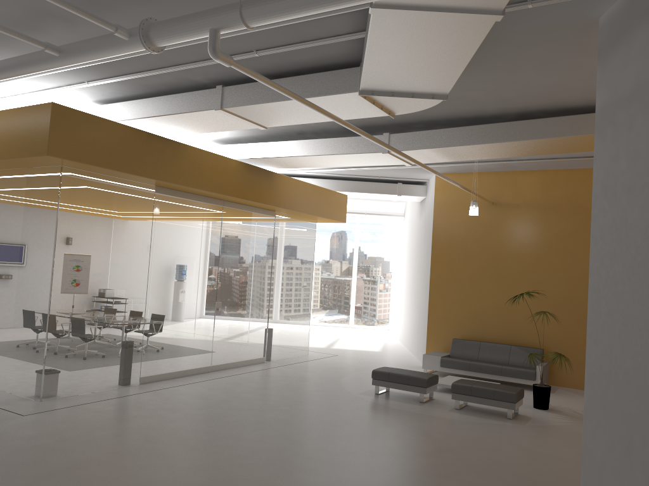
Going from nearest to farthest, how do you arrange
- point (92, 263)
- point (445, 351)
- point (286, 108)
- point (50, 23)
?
point (50, 23)
point (286, 108)
point (92, 263)
point (445, 351)

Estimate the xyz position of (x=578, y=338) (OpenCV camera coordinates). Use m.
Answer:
(5.14, 1.93, 11.37)

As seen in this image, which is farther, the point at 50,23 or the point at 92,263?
the point at 92,263

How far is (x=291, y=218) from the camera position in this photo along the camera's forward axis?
1283 centimetres

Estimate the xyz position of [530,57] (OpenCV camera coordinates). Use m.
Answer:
(2.24, -2.02, 6.10)

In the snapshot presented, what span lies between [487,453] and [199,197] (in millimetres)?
6464

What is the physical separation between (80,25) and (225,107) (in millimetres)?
1990

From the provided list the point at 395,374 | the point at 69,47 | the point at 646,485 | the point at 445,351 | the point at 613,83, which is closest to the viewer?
the point at 646,485

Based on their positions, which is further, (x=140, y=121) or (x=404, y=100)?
(x=140, y=121)

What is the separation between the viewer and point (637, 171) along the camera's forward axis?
4303mm

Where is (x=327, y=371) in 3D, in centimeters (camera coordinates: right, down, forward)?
(6, 264, 1155)

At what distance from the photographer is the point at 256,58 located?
262 inches

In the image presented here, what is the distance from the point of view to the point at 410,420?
26.2 ft

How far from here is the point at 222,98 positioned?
7.46 m

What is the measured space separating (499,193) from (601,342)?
8099 millimetres

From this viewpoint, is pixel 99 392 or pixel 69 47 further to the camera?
pixel 99 392

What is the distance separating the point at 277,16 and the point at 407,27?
1.12 metres

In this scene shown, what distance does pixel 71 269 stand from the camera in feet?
26.5

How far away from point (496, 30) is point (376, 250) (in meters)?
15.9

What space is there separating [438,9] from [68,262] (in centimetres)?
620

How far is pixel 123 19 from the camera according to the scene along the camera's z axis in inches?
228

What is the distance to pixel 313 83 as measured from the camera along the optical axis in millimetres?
6737

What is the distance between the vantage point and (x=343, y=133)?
993 cm
